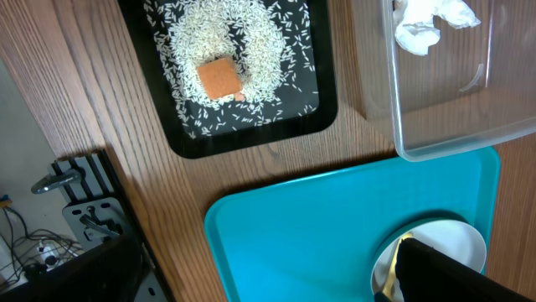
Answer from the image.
How far is the fingertip position from the teal tray seen at <298, 231>? Tell me briefly.
Answer:
Approximately 0.312 metres.
Give the horizontal offset in the image from the fingertips to the black tray seen at <199, 147>. Tell me briefly.
Answer:
About 0.083 metres to the left.
Which way is the white bowl seen at <450, 236>, left or right of the gripper jaws? Tell me briefly.
Answer:
Going by the photo, right.
